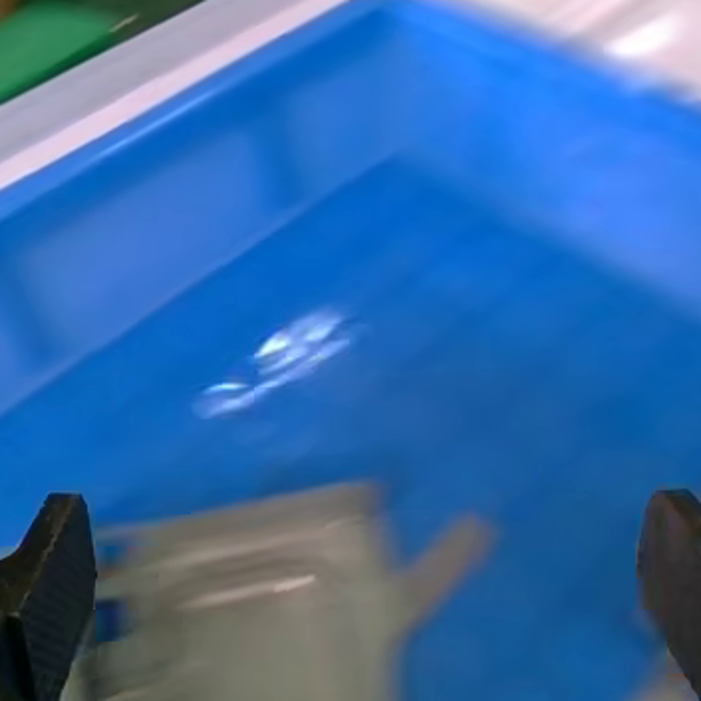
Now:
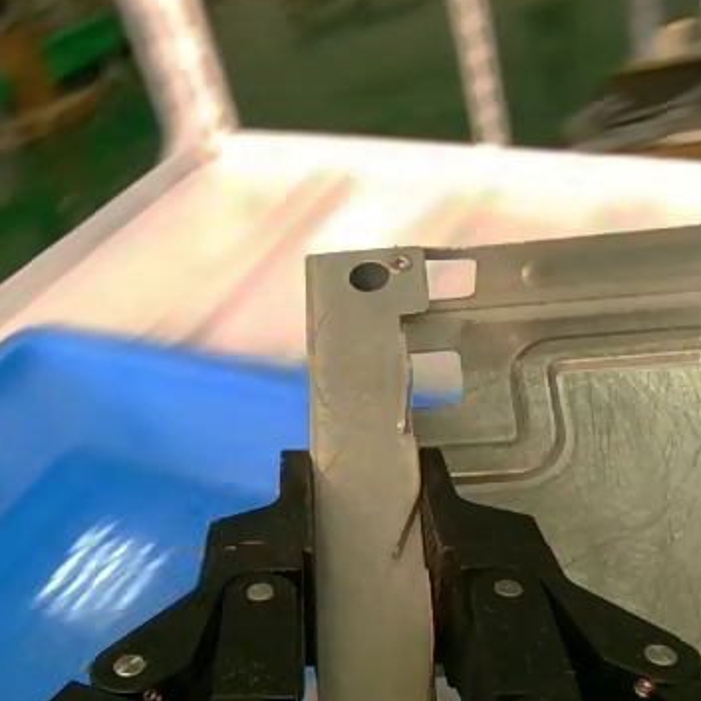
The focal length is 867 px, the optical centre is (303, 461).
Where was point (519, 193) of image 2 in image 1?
out of view
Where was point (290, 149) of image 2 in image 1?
out of view
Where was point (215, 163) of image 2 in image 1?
out of view
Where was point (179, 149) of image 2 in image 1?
out of view
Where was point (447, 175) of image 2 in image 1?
out of view
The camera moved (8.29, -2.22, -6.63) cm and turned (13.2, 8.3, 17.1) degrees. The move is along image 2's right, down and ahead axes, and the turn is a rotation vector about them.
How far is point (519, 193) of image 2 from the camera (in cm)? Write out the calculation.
In image 1: out of view, so can't triangulate
Estimated depth: about 65.0 cm
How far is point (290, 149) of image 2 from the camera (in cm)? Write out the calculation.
In image 1: out of view, so can't triangulate
Estimated depth: about 78.4 cm
